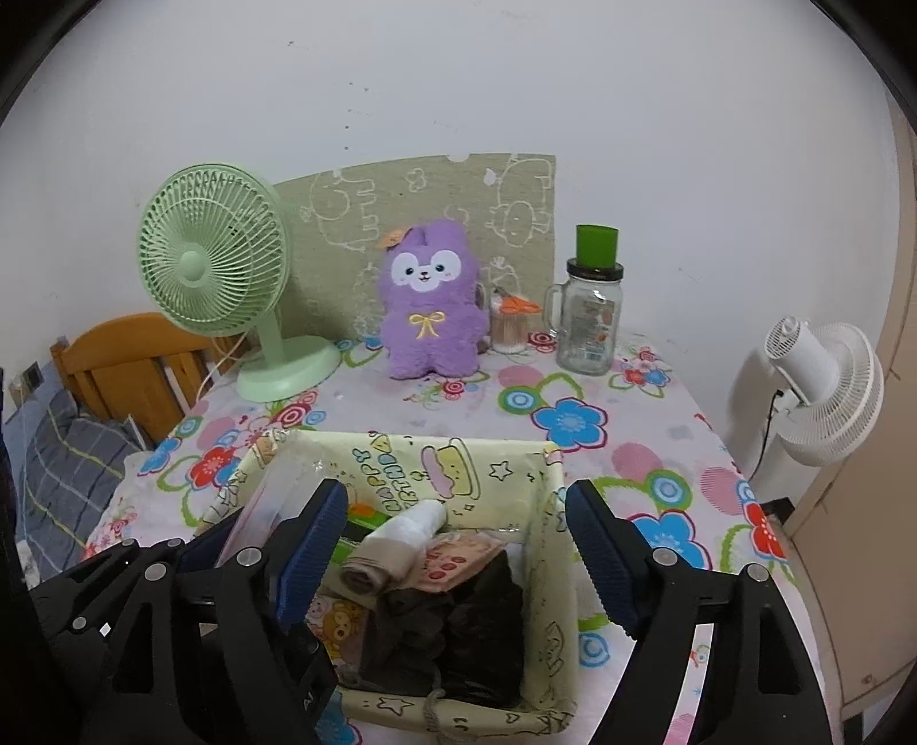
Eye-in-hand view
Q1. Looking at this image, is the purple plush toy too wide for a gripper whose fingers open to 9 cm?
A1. Yes

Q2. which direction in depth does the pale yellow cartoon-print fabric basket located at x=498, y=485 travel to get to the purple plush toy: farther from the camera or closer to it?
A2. Farther

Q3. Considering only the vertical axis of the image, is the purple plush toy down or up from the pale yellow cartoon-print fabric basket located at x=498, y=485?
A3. Up

